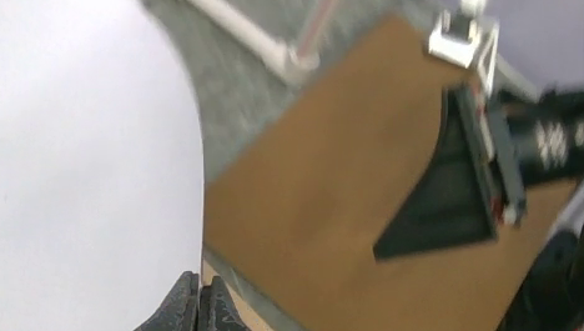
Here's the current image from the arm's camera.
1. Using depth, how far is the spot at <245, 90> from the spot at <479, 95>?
296 millimetres.
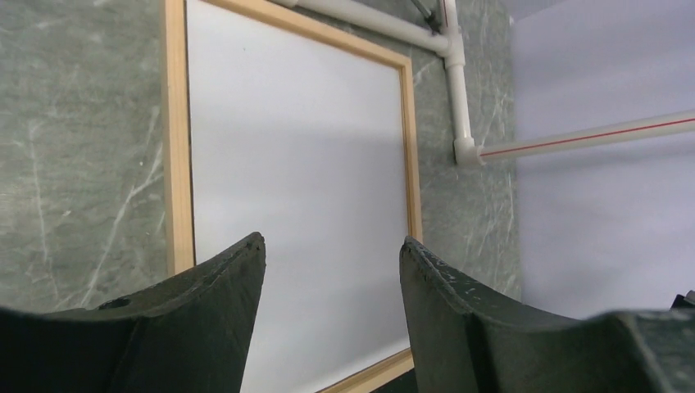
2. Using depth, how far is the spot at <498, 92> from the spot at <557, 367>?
822 millimetres.
